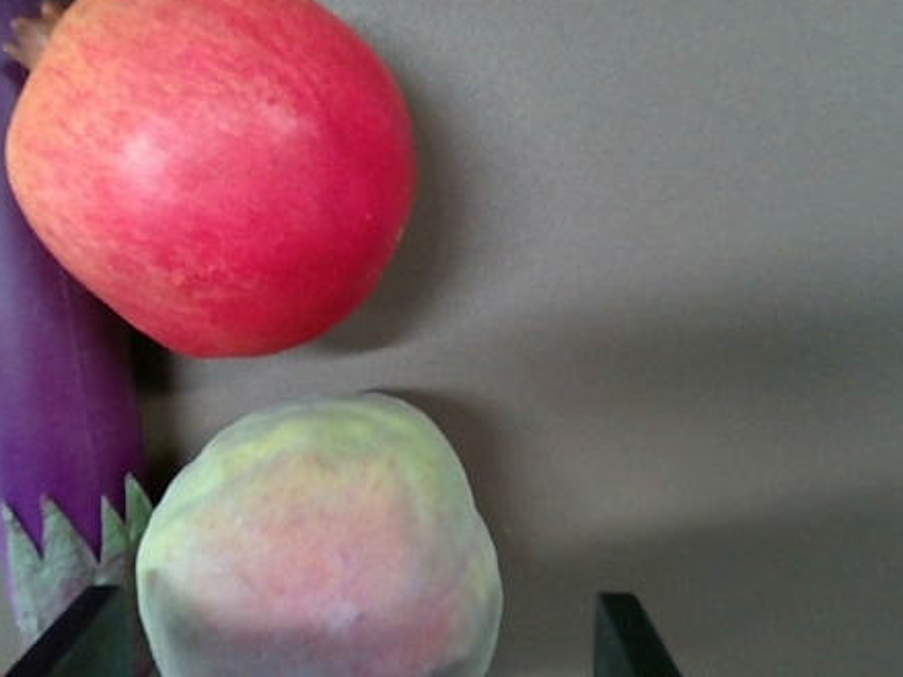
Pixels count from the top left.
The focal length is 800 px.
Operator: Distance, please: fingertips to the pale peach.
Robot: About 2.5 centimetres
